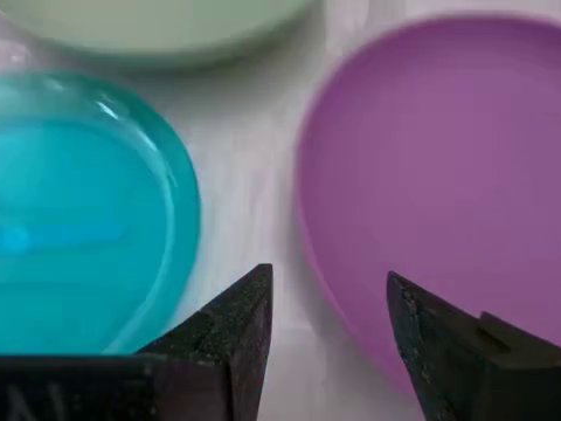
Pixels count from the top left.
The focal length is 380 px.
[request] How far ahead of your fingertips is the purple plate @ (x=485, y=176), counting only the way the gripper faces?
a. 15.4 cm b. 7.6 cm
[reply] b
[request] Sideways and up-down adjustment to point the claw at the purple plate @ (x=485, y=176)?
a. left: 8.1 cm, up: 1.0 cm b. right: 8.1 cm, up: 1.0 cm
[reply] b
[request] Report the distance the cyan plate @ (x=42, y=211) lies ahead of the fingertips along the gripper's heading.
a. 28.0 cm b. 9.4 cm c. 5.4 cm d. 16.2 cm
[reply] c
